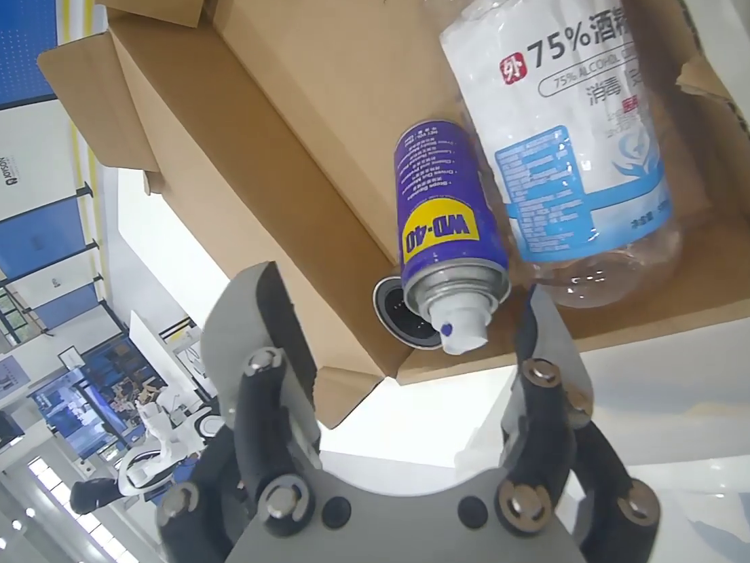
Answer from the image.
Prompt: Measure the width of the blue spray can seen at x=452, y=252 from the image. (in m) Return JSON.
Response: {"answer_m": 0.042}

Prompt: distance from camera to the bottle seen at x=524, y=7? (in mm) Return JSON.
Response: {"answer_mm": 94}

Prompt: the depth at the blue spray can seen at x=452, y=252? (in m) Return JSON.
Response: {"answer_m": 0.126}

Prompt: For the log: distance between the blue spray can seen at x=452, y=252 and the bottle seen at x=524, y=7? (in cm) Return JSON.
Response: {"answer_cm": 8.0}

